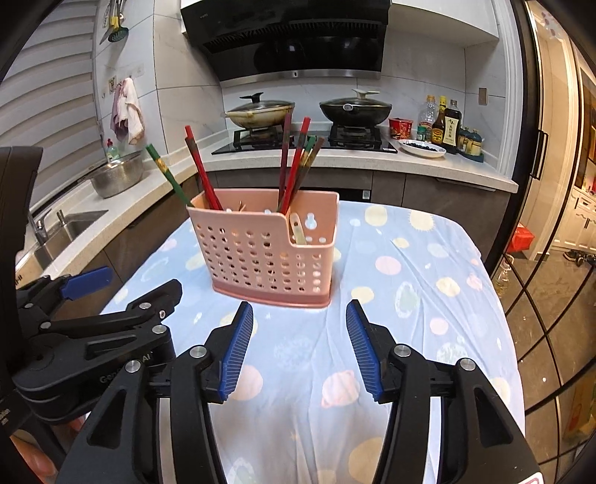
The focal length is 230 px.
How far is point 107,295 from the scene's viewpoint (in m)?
0.46

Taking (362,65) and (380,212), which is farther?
(362,65)

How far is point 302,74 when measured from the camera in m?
0.96

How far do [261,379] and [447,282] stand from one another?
32.4 cm

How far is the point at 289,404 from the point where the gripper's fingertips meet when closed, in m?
0.15

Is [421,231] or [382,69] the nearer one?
[421,231]

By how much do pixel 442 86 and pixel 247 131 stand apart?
110.9 centimetres

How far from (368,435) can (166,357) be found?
20.9cm

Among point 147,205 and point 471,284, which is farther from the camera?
point 147,205

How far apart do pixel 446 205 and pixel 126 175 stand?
1.20 meters

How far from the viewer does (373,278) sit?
353mm

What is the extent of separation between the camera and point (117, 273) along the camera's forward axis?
49.9cm

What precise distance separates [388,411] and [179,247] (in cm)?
46.4

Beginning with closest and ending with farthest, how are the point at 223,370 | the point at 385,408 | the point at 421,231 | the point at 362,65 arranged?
the point at 223,370 < the point at 385,408 < the point at 421,231 < the point at 362,65

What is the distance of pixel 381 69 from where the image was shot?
84.0cm

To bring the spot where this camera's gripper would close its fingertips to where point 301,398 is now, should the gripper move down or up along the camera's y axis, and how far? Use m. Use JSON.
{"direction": "down", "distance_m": 0.123}

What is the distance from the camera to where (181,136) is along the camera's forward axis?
0.86 metres

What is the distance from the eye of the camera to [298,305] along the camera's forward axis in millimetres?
313

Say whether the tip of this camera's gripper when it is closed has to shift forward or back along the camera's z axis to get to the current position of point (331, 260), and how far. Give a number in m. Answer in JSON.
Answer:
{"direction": "forward", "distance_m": 0.146}

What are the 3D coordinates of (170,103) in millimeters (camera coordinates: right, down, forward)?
(-554, -627, 725)

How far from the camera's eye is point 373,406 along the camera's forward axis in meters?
0.20

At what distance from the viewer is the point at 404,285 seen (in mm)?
334

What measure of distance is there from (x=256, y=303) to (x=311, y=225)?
0.449ft

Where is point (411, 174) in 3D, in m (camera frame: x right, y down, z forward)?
(0.388, -0.262, 0.702)

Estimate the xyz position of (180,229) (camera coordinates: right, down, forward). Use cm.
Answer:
(-28.1, -4.8, 49.6)

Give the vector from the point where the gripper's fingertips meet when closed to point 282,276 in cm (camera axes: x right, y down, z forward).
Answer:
(-2.2, -0.3, 16.0)

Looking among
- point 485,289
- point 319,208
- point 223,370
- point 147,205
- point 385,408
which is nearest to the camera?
point 223,370
